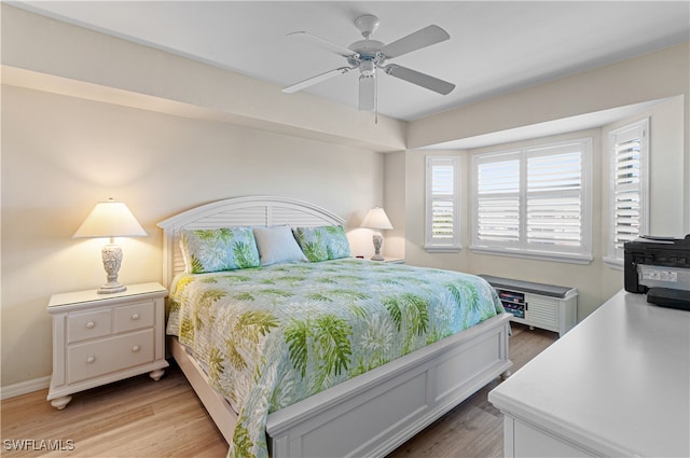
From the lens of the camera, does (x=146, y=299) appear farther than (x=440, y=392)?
Yes

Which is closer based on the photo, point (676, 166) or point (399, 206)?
point (676, 166)

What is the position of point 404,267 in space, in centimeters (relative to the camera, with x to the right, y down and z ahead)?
(56, 36, 309)

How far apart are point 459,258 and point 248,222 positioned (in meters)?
3.01

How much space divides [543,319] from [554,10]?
2966mm

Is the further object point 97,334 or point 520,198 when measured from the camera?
point 520,198

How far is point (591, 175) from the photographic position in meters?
3.62

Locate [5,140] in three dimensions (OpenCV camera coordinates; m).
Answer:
(-2.45, -0.64, 2.40)

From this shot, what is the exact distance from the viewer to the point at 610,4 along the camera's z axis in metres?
2.10

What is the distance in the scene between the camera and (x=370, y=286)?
7.45 ft

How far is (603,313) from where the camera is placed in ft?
4.46

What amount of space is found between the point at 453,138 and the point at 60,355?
4.29 metres

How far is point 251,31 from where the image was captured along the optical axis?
2428mm

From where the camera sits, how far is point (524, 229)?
4.21 m

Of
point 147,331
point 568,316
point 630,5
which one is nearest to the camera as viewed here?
point 630,5

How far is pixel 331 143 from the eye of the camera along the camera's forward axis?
171 inches

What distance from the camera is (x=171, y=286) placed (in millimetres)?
2977

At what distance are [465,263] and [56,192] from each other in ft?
15.2

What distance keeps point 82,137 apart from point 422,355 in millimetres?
3073

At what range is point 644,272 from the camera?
5.40 feet

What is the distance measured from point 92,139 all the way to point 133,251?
3.22 ft

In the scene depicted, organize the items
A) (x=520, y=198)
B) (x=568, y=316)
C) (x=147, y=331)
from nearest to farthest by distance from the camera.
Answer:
1. (x=147, y=331)
2. (x=568, y=316)
3. (x=520, y=198)

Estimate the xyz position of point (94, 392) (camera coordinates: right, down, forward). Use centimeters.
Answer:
(-188, 123, 249)
